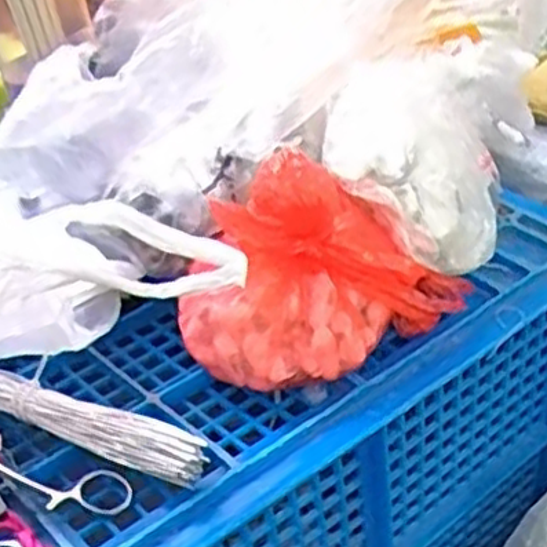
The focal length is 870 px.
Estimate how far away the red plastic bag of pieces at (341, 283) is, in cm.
51.1
